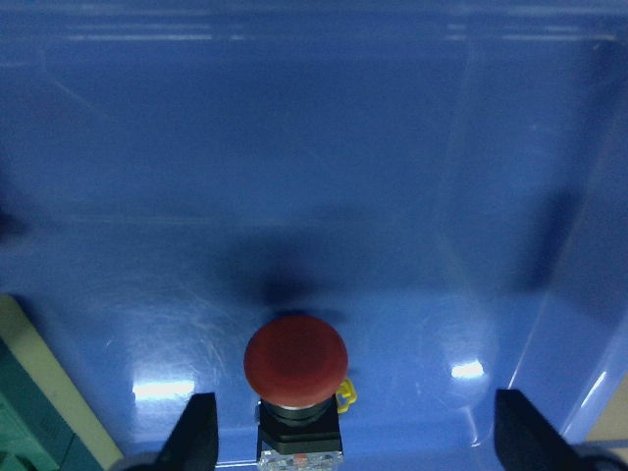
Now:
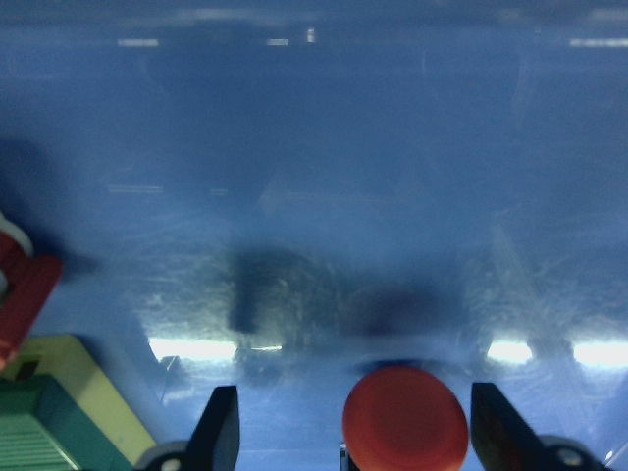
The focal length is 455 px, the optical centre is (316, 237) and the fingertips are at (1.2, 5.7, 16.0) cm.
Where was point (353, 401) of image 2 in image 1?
[254, 341]
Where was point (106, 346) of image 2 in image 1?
[38, 305]
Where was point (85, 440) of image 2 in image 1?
[23, 394]
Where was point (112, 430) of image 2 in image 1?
[46, 385]
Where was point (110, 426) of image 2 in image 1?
[44, 380]
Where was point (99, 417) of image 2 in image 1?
[33, 371]
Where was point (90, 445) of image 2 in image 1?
[28, 400]
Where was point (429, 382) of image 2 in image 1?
[320, 324]
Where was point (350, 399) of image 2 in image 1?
[252, 341]
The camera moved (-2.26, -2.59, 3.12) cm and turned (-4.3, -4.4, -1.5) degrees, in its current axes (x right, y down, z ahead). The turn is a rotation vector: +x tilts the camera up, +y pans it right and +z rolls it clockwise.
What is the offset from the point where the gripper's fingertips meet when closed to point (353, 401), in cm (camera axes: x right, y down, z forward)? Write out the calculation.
Same point in image 1: (254, 341)
Lens distortion: small
Without the rotation = (254, 341) rotated by (4.3, 4.4, 1.5) degrees = (288, 304)
Disparity in y = 304 - 401 = -97 px
Pixels from centre = 304 - 237 = 67 px
Depth = (focal length × move down - pixels from centre × move ahead) / disparity = (455 × (-2.59) - 67 × 3.12) / (-97) = (-1178.45 - 209.04) / (-97) = -1387.49 / (-97) = 14.3 cm
Right of the camera = (x - centre x) × depth / focal length = (353 - 316) × 14.3 / 455 = 1.2 cm
Down from the camera = (y - centre y) × depth / focal length = (401 - 237) × 14.3 / 455 = 5.2 cm
From the fingertips = (right, down, depth) - fingertips = (1.2, 5.2, 14.3) - (1.2, 5.7, 16.0) = (0.0, -0.5, -1.7) cm
Is that point where the fingertips would close? yes
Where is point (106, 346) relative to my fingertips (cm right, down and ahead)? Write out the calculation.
Same point in image 1: (38, 305)
Lens distortion: small
Without the rotation = (38, 305) rotated by (4.3, 4.4, 1.5) degrees = (85, 262)
Disparity in y = 262 - 346 = -84 px
Pixels from centre = 262 - 237 = 25 px
Depth = (focal length × move down - pixels from centre × move ahead) / disparity = (455 × (-2.59) - 25 × 3.12) / (-84) = (-1178.45 - 78) / (-84) = -1256.45 / (-84) = 15.0 cm
Right of the camera = (x - centre x) × depth / focal length = (106 - 316) × 15.0 / 455 = -6.9 cm
Down from the camera = (y - centre y) × depth / focal length = (346 - 237) × 15.0 / 455 = 3.6 cm
From the fingertips = (right, down, depth) - fingertips = (-6.9, 3.6, 15.0) - (1.2, 5.7, 16.0) = (-8.1, -2.1, -1.0) cm
Is that point where the fingertips would close? no
